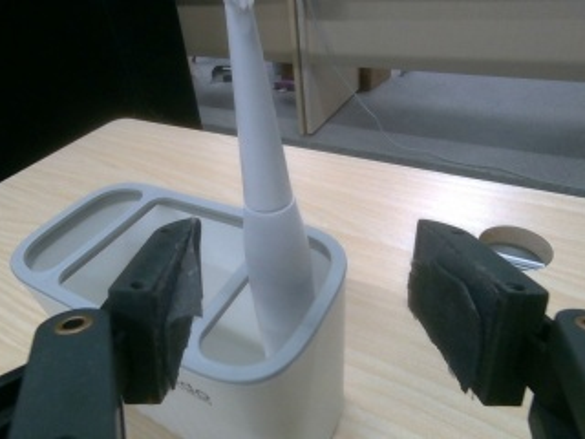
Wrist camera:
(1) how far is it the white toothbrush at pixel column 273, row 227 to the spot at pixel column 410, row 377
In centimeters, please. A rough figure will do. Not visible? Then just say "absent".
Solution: 16 cm
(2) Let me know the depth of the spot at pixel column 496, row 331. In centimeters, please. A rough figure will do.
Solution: 7 cm
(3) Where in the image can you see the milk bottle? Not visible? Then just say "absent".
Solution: absent
